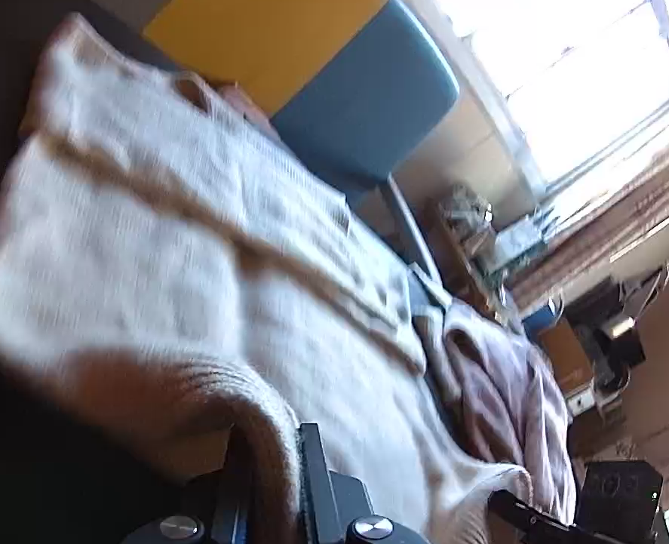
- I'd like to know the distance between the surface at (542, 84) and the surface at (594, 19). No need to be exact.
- About 35 centimetres
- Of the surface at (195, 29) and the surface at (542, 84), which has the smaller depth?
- The surface at (195, 29)
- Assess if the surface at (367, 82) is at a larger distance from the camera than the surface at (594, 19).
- No
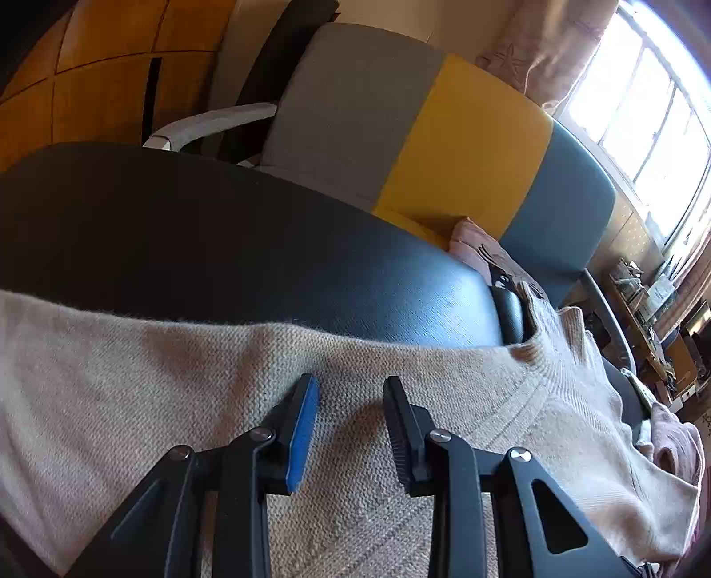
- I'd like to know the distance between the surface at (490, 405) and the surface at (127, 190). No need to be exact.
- About 36 centimetres
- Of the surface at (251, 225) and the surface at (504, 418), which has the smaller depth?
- The surface at (504, 418)
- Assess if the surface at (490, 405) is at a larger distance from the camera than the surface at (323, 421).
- Yes
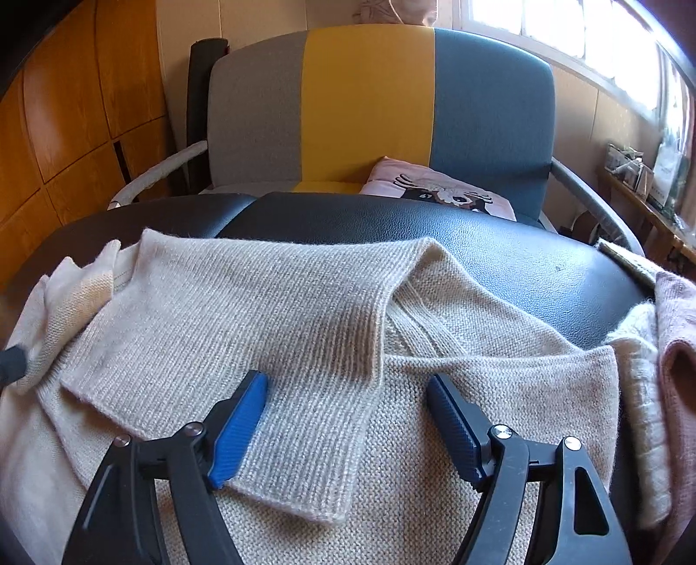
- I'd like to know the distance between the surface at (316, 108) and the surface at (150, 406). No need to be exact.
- About 74 centimetres
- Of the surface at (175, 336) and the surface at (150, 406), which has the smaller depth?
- The surface at (150, 406)
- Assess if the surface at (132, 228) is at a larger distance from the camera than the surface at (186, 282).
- Yes
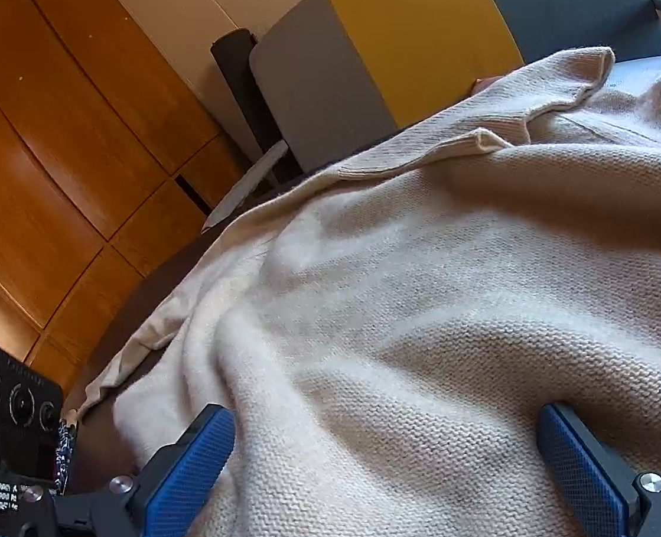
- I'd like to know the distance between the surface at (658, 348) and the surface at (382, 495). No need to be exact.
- About 10 centimetres
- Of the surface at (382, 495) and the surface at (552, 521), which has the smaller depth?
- The surface at (552, 521)
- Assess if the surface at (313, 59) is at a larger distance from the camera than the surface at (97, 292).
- No
